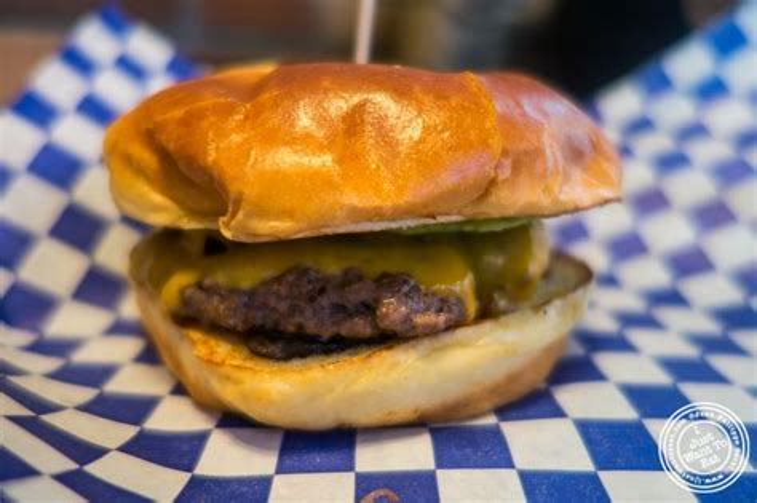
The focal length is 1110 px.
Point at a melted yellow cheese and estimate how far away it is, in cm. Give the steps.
Position in the image: (361, 251)
Opposite edges: (138, 261), (546, 261)
Size in the image = 546 − 138 = 408 px
Actual size ≈ 9.3 cm
Distance = focal length × actual size ÷ size in the image = 1110 × 9.3 ÷ 408 = 25.3 cm
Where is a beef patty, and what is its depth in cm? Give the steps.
Position in the image: (324, 305)
Opposite edges: (181, 302), (465, 312)
Size in the image = √((465 − 181)² + (312 − 302)²) = 284 px
Actual size ≈ 6.3 cm
Distance = focal length × actual size ÷ size in the image = 1110 × 6.3 ÷ 284 = 24.6 cm
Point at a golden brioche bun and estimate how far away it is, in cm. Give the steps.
Position in the image: (353, 150)
Opposite edges: (104, 155), (612, 150)
Size in the image = √((612 − 104)² + (155 − 150)²) = 508 px
Actual size ≈ 10.8 cm
Distance = focal length × actual size ÷ size in the image = 1110 × 10.8 ÷ 508 = 23.6 cm
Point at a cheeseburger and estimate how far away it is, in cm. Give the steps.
Position in the image: (355, 237)
Opposite edges: (120, 208), (614, 198)
Size in the image = √((614 − 120)² + (208 − 198)²) = 494 px
Actual size ≈ 10.9 cm
Distance = focal length × actual size ÷ size in the image = 1110 × 10.9 ÷ 494 = 24.5 cm
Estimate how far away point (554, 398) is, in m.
0.268
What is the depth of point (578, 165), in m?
0.261
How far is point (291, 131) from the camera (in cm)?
23.1
